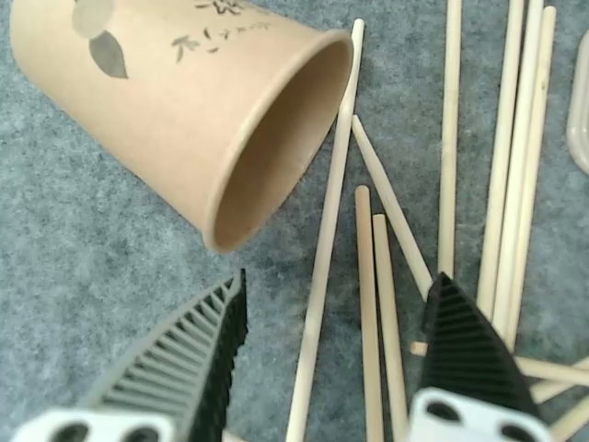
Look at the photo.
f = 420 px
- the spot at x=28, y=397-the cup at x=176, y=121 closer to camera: the cup at x=176, y=121
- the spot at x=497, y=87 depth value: 16.3 cm
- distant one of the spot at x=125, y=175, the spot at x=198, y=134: the spot at x=125, y=175
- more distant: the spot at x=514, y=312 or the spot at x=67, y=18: the spot at x=514, y=312
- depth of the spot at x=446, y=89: 16.1 cm
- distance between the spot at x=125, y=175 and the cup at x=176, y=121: 7.4 cm
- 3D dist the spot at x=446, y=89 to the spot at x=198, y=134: 11.1 cm
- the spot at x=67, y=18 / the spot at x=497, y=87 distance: 14.9 cm
